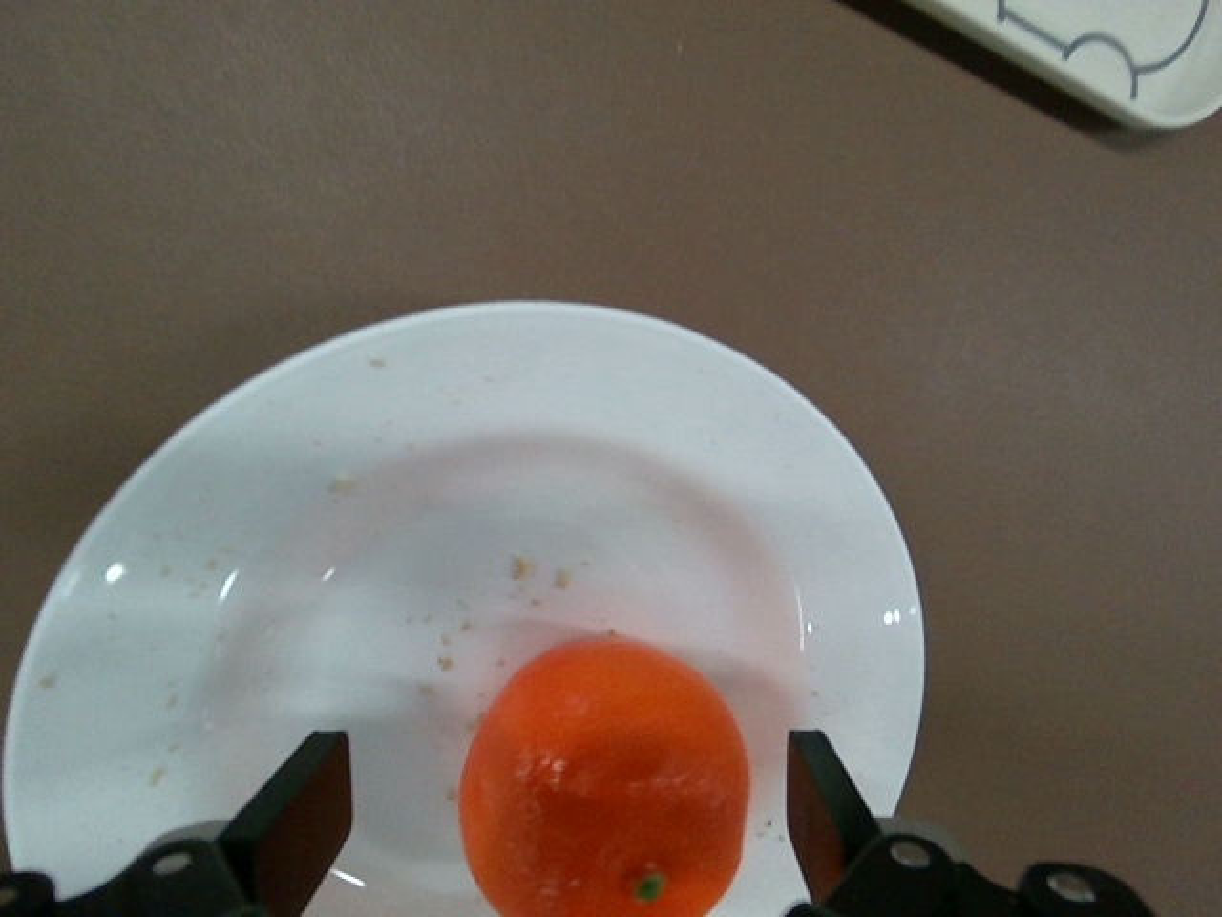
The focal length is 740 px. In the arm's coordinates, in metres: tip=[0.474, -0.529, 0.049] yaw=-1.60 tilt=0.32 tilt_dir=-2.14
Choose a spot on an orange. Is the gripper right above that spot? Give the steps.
Orange: at (606, 774)
Where the gripper would land: (566, 734)
Error right in the image ≈ 0.007 m
Error up in the image ≈ -0.007 m
Image right, in the arm's axes = (cos(yaw), sin(yaw)) = (cos(-1.60), sin(-1.60)) = (-0.029, -1.000)
Image up, in the arm's axes = (-sin(yaw), cos(yaw)) = (1.000, -0.029)
Move = error right × image right + error up × image up = 0.007 × (-0.029, -1.000) + (-0.007) × (1.000, -0.029) = (-0.007, -0.007) m
New position = tip + move = (0.474, -0.529) + (-0.007, -0.007) = (0.467, -0.536) m
Distance to move = √((-0.007)² + (-0.007)²) = 0.010 m
Lined up (within 0.02 m)? 0.010 < 0.02, so yes
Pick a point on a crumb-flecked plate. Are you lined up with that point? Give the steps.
Crumb-flecked plate: at (382, 518)
Where the gripper would land: (566, 734)
Error right in the image ≈ -0.037 m
Error up in the image ≈ 0.043 m
Image right, in the arm's axes = (cos(yaw), sin(yaw)) = (cos(-1.60), sin(-1.60)) = (-0.029, -1.000)
Image up, in the arm's axes = (-sin(yaw), cos(yaw)) = (1.000, -0.029)
Move = error right × image right + error up × image up = -0.037 × (-0.029, -1.000) + 0.043 × (1.000, -0.029) = (0.044, 0.036) m
New position = tip + move = (0.474, -0.529) + (0.044, 0.036) = (0.518, -0.493) m
Distance to move = √(0.044² + 0.036²) = 0.057 m
Lined up (within 0.02 m)? 0.057 ≥ 0.02, so no
